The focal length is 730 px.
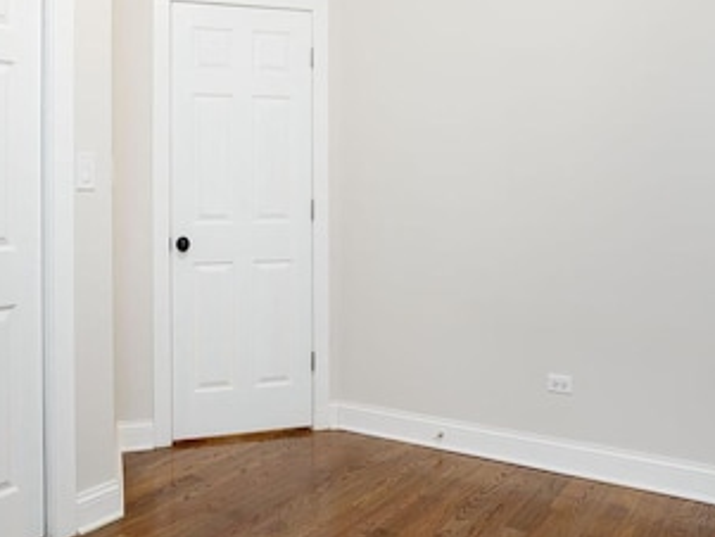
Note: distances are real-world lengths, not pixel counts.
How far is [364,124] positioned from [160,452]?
6.37ft

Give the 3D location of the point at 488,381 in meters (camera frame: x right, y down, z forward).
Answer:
(0.62, 0.52, 3.59)

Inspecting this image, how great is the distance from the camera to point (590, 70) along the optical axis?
126 inches

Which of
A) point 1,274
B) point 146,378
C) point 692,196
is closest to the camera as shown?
point 1,274

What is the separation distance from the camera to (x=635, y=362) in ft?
10.5

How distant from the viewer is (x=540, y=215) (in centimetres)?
337

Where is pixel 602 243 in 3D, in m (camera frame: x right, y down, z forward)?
(1.07, -0.12, 3.24)

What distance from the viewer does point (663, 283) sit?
10.2 feet

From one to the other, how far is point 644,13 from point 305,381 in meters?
2.43

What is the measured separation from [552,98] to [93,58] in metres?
1.99

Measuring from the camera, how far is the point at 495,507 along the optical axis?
9.95 ft

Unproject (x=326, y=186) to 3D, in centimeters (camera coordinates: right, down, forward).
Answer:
(-17, -45, 389)

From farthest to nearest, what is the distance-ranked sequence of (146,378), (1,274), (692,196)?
(146,378) > (692,196) > (1,274)

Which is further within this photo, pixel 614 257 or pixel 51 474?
pixel 614 257

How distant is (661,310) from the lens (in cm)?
314

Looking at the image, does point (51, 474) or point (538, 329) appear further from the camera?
point (538, 329)

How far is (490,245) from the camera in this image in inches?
139

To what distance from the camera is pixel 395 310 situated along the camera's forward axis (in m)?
3.83

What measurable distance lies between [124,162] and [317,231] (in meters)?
1.06

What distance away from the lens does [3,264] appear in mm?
2464

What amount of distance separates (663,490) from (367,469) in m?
1.25

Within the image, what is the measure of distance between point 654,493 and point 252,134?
2.46m

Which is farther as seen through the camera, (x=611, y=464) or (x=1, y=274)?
(x=611, y=464)
